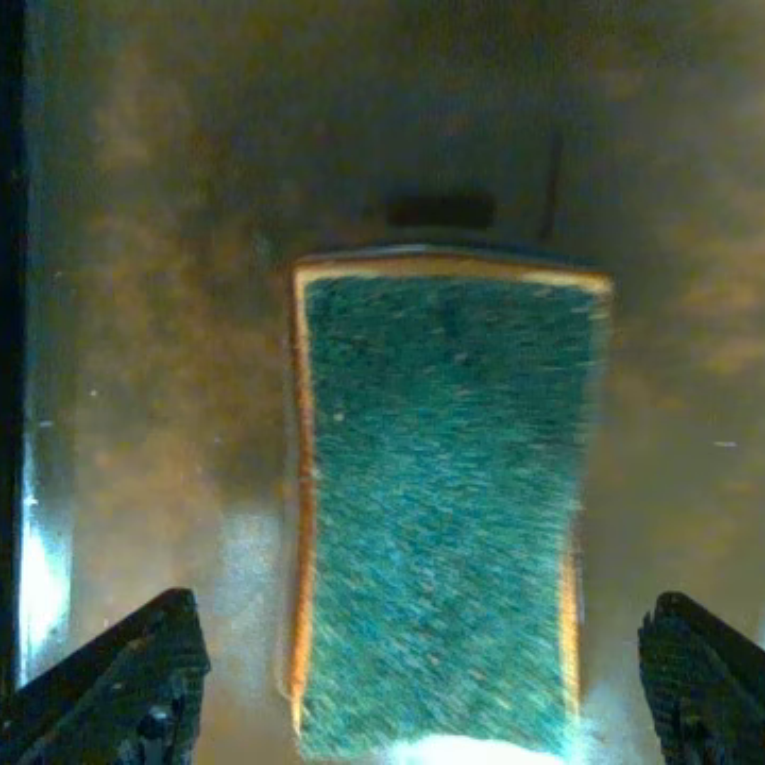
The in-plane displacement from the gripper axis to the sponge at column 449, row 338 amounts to 0.2 in to the right and 1.2 in up.
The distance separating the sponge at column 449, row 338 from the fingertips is 1.7 in.
